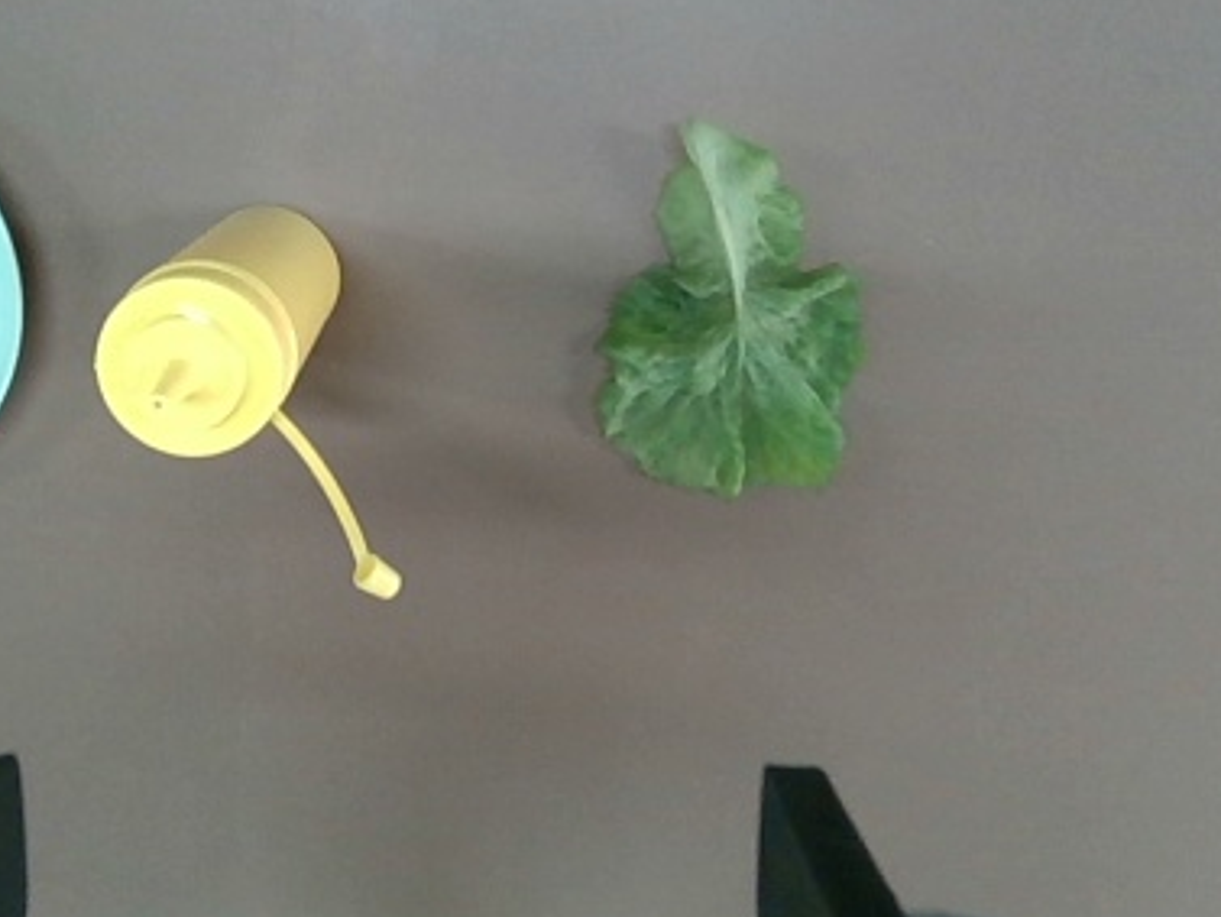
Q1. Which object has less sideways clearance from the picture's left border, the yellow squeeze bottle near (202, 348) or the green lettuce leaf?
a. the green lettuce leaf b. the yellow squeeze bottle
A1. b

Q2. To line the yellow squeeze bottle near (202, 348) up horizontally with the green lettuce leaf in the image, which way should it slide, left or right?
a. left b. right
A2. b

